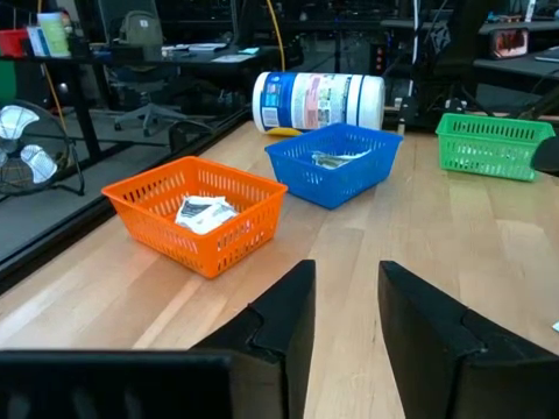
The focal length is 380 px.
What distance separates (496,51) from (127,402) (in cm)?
121.9

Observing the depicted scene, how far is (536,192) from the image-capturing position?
1.501 feet

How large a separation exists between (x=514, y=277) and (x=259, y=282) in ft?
0.742

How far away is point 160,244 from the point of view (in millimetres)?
364

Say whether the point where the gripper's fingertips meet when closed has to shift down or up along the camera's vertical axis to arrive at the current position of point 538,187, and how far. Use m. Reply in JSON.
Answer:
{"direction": "up", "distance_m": 0.049}

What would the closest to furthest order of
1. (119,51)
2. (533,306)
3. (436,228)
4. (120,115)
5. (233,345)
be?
1. (233,345)
2. (533,306)
3. (436,228)
4. (119,51)
5. (120,115)

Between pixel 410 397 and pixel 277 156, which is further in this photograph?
pixel 277 156

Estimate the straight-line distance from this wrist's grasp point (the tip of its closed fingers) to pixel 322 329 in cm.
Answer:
18.4

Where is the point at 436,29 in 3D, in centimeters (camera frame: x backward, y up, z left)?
(-60.4, 29.9, -26.0)

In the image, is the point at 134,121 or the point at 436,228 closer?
the point at 436,228

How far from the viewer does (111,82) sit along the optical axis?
3.658 m

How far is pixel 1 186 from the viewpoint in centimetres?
253.1

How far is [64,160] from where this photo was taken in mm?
2742

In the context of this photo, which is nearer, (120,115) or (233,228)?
(233,228)

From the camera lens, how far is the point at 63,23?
240.4 cm

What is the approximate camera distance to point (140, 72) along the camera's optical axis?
8.702ft

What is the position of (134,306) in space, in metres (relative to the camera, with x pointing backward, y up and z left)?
(-0.314, -0.078, 0.116)

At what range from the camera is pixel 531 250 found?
1.142 feet

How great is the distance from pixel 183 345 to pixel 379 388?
13.9 centimetres

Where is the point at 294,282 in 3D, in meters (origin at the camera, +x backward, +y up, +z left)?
(-0.088, -0.017, -0.004)

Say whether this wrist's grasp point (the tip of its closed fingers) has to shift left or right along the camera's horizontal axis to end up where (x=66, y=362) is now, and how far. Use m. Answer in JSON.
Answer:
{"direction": "left", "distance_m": 0.040}

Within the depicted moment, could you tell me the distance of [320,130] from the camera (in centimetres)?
53.0

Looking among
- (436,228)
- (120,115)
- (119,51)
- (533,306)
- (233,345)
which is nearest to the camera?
(233,345)

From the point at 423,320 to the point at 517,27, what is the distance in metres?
1.235

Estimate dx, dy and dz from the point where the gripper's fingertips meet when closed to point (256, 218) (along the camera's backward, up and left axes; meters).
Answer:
(-0.246, 0.012, 0.041)

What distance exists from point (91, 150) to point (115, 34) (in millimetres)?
1233

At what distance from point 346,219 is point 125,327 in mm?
242
